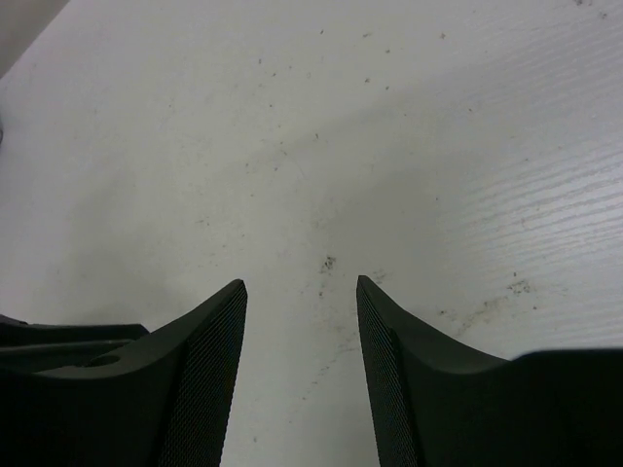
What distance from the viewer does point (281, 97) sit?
258 mm

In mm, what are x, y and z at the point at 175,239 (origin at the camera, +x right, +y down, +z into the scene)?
(-107, 2, 298)

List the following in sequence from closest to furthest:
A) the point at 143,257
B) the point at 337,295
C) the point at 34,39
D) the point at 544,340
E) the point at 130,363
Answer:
1. the point at 130,363
2. the point at 544,340
3. the point at 337,295
4. the point at 143,257
5. the point at 34,39

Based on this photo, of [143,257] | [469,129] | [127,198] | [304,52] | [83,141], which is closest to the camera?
[469,129]

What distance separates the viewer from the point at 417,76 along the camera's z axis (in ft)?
0.674

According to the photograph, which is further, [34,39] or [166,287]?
[34,39]

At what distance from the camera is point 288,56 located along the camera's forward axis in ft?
0.853

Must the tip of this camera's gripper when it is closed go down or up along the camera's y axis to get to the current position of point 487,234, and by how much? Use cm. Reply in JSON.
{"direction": "up", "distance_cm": 2.0}

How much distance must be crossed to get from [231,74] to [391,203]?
0.172 m

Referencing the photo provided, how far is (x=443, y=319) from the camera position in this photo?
0.180 metres

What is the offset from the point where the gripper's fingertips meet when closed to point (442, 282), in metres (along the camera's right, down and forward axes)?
(0.067, 0.003, 0.034)

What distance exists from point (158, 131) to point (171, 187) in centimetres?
6.0

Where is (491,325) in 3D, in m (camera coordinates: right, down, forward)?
(0.079, 0.039, 0.169)

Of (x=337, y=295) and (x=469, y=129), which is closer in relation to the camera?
(x=469, y=129)

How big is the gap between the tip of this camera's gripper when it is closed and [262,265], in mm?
101

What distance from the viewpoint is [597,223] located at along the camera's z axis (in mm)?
153

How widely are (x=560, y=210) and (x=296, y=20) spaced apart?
20.6cm

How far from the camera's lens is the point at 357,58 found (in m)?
0.229

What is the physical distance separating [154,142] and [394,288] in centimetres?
25.3

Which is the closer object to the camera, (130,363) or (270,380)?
(130,363)

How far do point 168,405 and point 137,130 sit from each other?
1.102 feet

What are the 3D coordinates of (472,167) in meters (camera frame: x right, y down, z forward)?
(0.076, -0.033, 0.183)

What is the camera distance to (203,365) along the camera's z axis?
0.097 m

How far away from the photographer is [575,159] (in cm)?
16.0

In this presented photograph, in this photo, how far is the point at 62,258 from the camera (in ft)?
1.305

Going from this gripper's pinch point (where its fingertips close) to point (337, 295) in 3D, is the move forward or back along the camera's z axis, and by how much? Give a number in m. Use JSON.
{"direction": "forward", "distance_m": 0.064}
